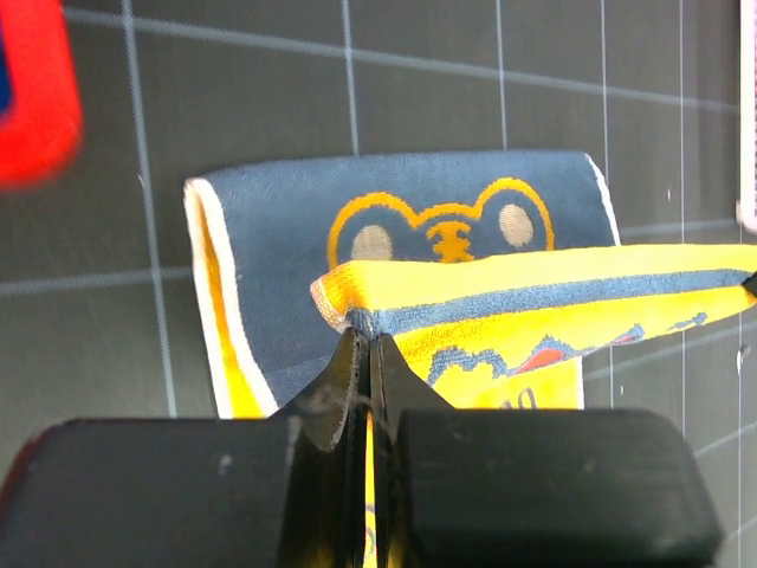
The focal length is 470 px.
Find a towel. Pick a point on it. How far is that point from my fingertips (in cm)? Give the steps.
Where the fingertips would meet: at (369, 343), depth ≈ 14.9 cm
Towel: at (477, 324), depth ≈ 16.4 cm
Forward = object depth - fingertip depth = 16.4 - 14.9 = 1.5 cm
Right of the fingertips ≈ 3.8 cm
Down from the fingertips ≈ -0.5 cm
Total distance = √(forward² + right² + down²) = √(1.5² + 3.8² + (-0.5)²) = 4.1 cm
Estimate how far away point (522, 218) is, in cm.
28.9
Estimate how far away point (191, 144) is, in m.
0.210
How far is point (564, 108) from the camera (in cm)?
32.8
